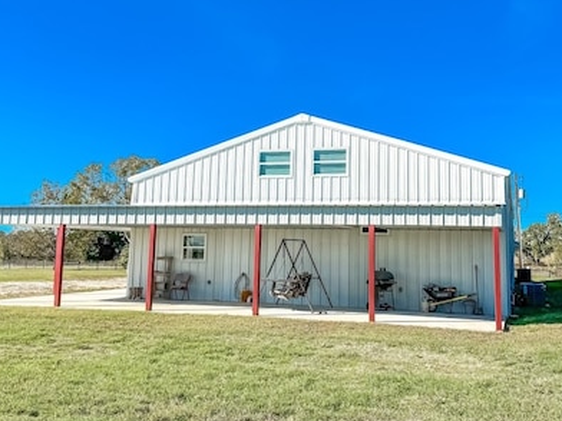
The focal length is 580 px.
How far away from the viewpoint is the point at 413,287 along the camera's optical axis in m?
14.8

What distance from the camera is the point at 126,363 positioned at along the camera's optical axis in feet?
24.0

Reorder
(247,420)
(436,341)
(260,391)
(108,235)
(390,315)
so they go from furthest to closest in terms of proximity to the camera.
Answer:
(108,235)
(390,315)
(436,341)
(260,391)
(247,420)

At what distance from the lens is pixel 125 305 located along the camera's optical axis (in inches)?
588

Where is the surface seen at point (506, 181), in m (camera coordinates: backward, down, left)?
(-15.02, -0.78, -5.98)

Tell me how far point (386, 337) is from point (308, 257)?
6127 mm

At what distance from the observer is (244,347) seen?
863 centimetres

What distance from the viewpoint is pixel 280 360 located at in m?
7.68

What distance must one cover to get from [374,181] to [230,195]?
398cm

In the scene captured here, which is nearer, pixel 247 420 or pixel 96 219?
pixel 247 420

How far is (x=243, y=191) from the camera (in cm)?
1575

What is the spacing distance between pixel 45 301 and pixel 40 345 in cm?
748

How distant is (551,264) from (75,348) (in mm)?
39477

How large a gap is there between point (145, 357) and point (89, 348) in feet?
3.78

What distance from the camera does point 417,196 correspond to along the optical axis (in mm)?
14169

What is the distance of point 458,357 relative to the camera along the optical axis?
26.4ft

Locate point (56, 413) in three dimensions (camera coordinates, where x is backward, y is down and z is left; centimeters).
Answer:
(-506, 167, 186)

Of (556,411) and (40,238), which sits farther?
(40,238)

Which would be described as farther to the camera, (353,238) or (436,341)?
(353,238)

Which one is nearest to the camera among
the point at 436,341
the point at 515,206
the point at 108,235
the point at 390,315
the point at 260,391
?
the point at 260,391

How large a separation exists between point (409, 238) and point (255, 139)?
192 inches

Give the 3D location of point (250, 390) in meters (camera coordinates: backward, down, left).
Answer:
(-5.93, 1.78, 0.30)

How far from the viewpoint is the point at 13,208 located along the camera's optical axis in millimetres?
14965
